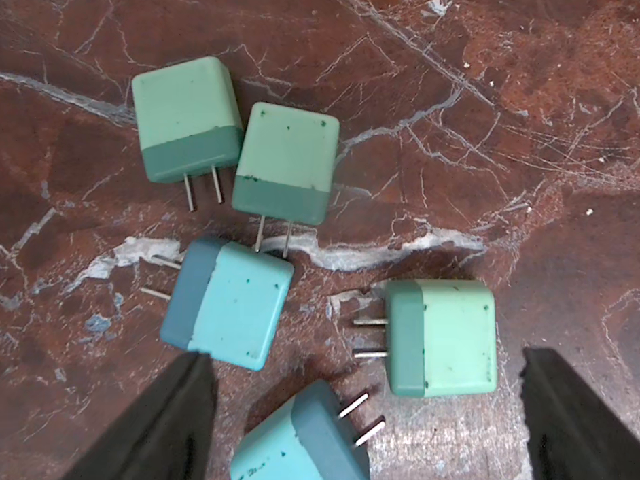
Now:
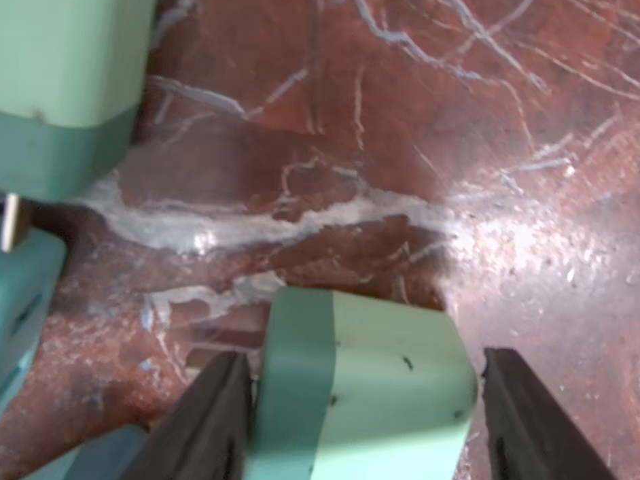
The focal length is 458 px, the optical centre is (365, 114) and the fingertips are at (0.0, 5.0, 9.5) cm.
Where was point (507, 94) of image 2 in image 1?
[490, 174]
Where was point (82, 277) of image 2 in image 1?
[298, 290]
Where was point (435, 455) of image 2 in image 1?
[482, 336]
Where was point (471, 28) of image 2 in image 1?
[467, 147]
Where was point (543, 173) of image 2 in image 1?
[516, 212]
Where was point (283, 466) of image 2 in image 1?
[410, 361]
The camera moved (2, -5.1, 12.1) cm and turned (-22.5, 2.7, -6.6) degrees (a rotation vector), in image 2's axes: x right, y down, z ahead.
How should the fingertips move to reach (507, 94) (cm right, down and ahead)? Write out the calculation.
Same point in image 1: (490, 174)
Lens distortion: small, but non-square pixels can throw off triangulation
Depth by eye ≈ 10.6 cm
Right of the camera = (x - centre x) * depth / focal length = (507 - 365) * 10.6 / 458 = 3.3 cm
Down from the camera = (y - centre y) * depth / focal length = (94 - 114) * 10.6 / 458 = -0.5 cm
From the fingertips = (right, down, depth) - fingertips = (3.3, -0.5, 10.6) - (0.0, 5.0, 9.5) = (3.3, -5.5, 1.1) cm
Between the fingers? no
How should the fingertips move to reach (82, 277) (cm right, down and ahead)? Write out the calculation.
Same point in image 1: (298, 290)
Lens distortion: small
With the camera's turn undone = (298, 290) rotated by (22.5, -2.7, 6.6) degrees = (272, 94)
Parallax in x = 272 - 82 = 190 px
Pixels from centre = 272 - 365 = -93 px
Depth = (focal length * move right - pixels from centre * move ahead) / parallax = (458 * 2 - (-93) * 12.1) / 190 = (916 - (-1125.3)) / 190 = 2041.3 / 190 = 10.7 cm
Right of the camera ≈ -6.6 cm
Down from the camera ≈ 3.6 cm
From the fingertips = (right, down, depth) - fingertips = (-6.6, 3.6, 10.7) - (0.0, 5.0, 9.5) = (-6.6, -1.4, 1.2) cm
Between the fingers? no
